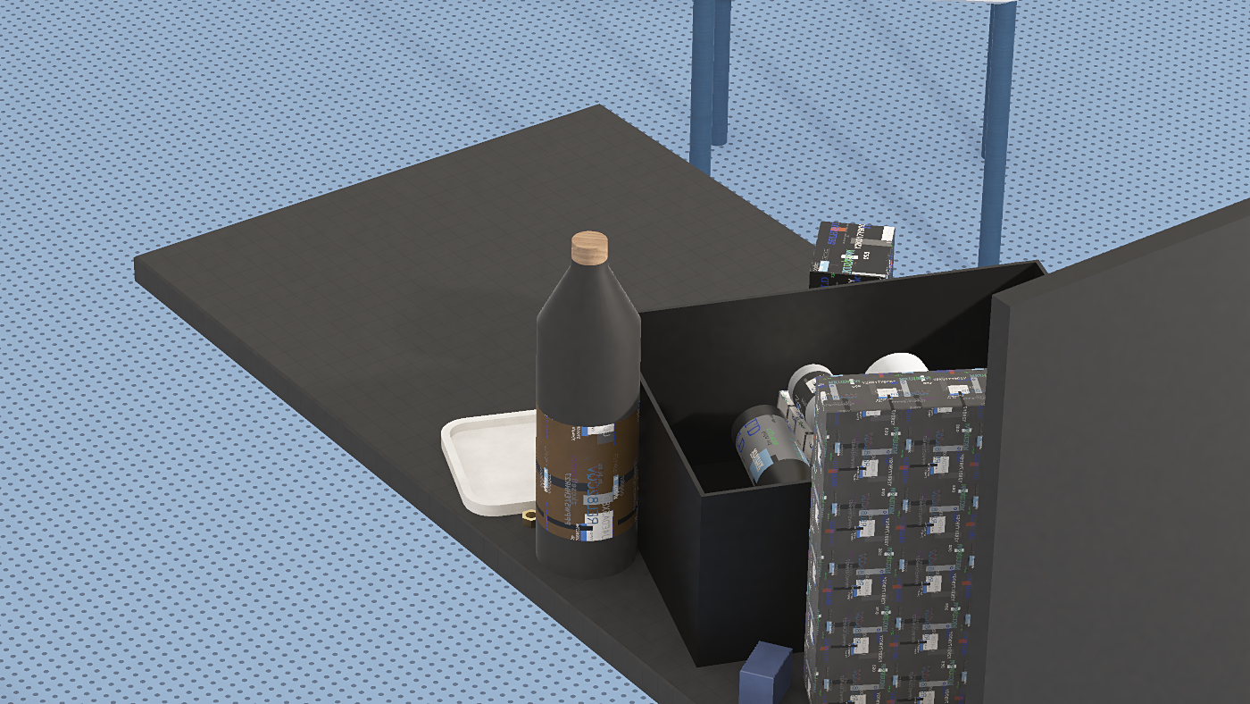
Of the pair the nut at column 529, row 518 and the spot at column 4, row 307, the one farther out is the spot at column 4, row 307.
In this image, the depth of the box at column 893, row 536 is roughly 3.52 metres.
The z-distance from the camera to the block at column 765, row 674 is 3.60 metres.
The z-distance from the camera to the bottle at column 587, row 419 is 3.69 metres.
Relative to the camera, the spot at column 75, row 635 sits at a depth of 5.05 metres.
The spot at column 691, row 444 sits 3.92 metres from the camera.
